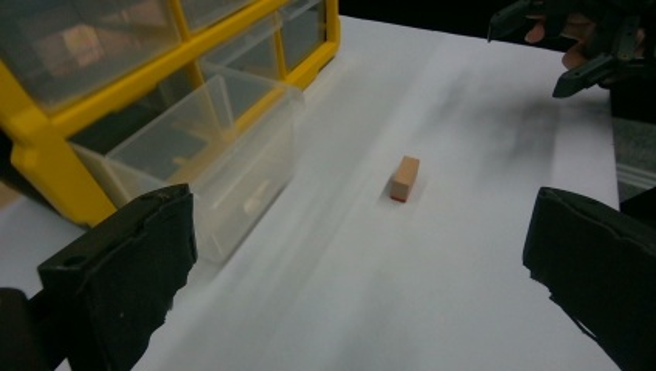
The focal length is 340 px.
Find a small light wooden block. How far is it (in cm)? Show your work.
Pixel: (409, 167)
Opposite edges: (396, 198), (412, 158)
Span in pixels = √((412 − 396)² + (198 − 158)²) = 43 px
True span ≈ 4.0 cm
Distance = focal length × true span / span in pixels = 340 × 4.0 / 43 = 31.6 cm
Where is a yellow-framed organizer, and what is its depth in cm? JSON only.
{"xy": [39, 129], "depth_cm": 18.4}
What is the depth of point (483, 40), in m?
0.523
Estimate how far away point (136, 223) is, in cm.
6.9
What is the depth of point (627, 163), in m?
1.228
